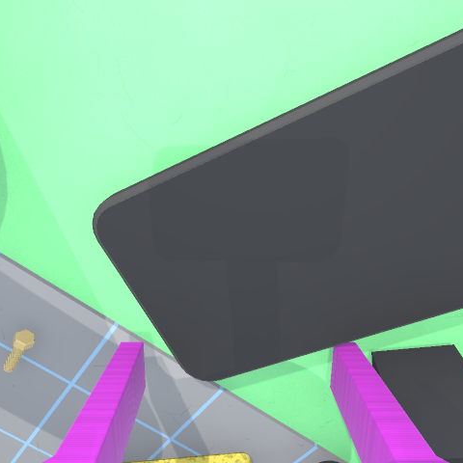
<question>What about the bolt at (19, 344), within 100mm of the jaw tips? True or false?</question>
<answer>True</answer>
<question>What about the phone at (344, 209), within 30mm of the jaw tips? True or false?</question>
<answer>False</answer>
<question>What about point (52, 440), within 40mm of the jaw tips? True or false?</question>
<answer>False</answer>
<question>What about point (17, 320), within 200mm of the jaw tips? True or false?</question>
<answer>True</answer>
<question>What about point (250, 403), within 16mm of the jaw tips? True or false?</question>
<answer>False</answer>
